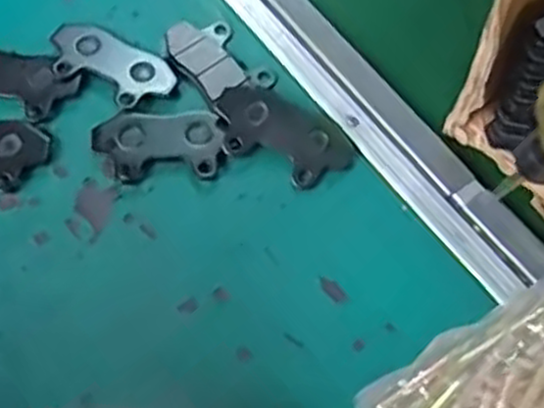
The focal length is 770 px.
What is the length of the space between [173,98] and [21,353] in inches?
6.07

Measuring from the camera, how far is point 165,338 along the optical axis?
0.36 meters

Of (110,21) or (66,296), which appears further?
(110,21)

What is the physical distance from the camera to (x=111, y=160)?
395mm

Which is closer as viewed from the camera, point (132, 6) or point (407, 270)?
point (407, 270)

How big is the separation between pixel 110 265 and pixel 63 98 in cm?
9.9

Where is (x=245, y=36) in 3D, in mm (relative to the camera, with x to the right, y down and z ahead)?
(-15, -97, 443)

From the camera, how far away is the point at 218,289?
37.5cm

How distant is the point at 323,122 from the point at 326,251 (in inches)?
2.82

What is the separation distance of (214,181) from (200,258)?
42 millimetres

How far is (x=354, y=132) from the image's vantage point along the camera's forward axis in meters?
0.41

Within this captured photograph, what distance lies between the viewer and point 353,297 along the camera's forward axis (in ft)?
1.24

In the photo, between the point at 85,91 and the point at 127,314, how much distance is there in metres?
0.13

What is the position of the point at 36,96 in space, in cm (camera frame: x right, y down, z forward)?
(-12.6, -5.7, 40.9)

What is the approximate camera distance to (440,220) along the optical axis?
395 mm

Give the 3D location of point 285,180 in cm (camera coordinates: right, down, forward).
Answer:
(0.7, -1.2, 40.0)

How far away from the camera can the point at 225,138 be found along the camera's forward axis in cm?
40.0

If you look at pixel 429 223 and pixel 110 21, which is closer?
pixel 429 223

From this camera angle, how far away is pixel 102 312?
0.37m

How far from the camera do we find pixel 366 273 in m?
0.38

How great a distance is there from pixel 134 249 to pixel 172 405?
80 millimetres
